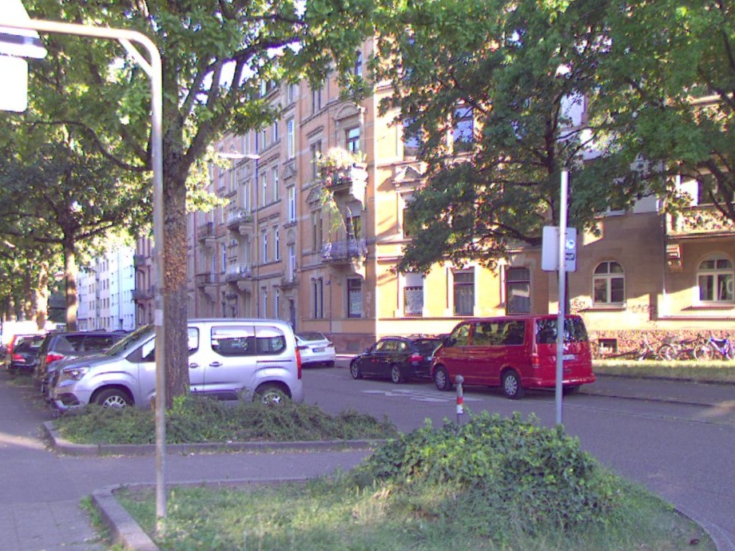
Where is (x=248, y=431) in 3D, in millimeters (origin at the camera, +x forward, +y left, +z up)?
(10194, 1571, -1974)

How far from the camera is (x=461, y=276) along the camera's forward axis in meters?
37.7

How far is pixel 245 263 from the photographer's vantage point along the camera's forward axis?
53.3 metres

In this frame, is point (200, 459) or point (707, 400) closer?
point (200, 459)

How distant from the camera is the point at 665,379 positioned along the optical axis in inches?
843

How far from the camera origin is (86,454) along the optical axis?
875 cm

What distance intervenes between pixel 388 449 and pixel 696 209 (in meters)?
24.4

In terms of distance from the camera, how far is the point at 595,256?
34289 millimetres

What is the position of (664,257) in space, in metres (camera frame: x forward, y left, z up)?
(33.02, -11.53, 0.61)

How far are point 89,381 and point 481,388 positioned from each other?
1158 centimetres

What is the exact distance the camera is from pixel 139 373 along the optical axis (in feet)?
41.2

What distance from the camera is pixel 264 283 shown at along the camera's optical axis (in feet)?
171

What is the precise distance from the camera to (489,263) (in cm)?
3286

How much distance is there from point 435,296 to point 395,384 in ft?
51.1

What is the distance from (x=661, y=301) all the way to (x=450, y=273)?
29.5 feet

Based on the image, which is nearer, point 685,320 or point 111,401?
point 111,401

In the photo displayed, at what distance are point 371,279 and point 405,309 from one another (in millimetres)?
2286

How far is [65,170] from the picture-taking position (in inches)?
756

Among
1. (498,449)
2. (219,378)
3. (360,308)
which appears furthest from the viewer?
(360,308)

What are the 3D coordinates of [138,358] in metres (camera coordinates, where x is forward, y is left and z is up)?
(12.59, 3.74, -1.30)

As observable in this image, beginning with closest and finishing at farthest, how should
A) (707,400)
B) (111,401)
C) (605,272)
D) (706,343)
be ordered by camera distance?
(111,401) < (707,400) < (706,343) < (605,272)

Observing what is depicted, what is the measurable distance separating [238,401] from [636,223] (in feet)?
80.0

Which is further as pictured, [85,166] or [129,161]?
[85,166]
